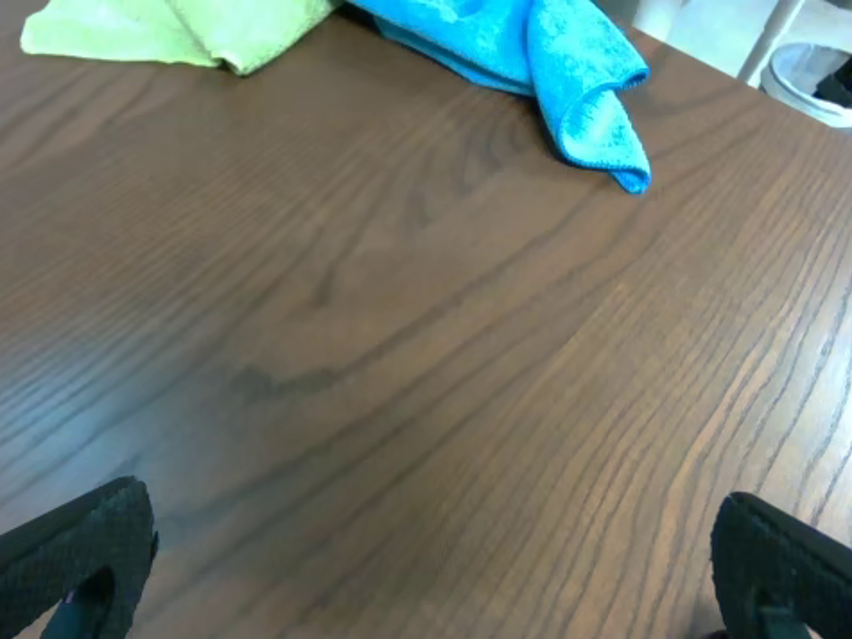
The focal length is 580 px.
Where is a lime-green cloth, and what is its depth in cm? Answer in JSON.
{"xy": [198, 33], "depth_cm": 36.1}
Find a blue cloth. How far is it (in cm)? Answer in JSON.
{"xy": [546, 51], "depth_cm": 34.4}
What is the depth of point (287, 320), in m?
0.27
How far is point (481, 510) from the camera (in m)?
0.23
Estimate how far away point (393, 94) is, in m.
0.37
